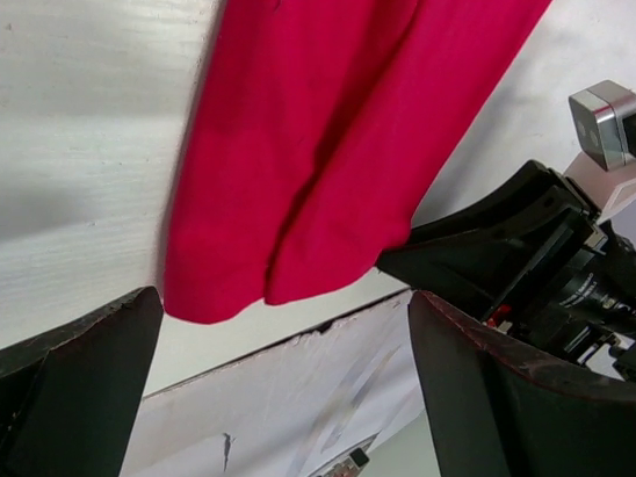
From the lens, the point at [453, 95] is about 10 inches away.
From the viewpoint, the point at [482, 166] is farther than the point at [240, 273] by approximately 6 inches.
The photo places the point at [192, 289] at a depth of 8 inches.
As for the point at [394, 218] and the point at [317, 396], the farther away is the point at [317, 396].
